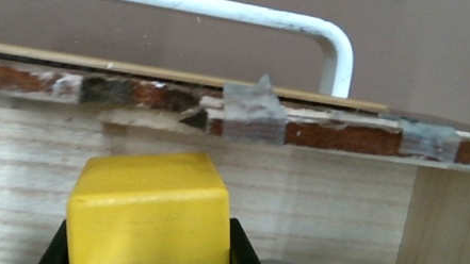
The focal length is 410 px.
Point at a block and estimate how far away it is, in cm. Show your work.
Pixel: (148, 251)
Edges: (68, 246), (229, 246)
Span in pixels = 229 − 68 = 161 px
Actual span ≈ 4.9 cm
Depth = focal length × actual span / span in pixels = 410 × 4.9 / 161 = 12.5 cm
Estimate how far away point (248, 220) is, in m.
0.205
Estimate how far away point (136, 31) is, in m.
0.300
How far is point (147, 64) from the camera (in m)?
0.305
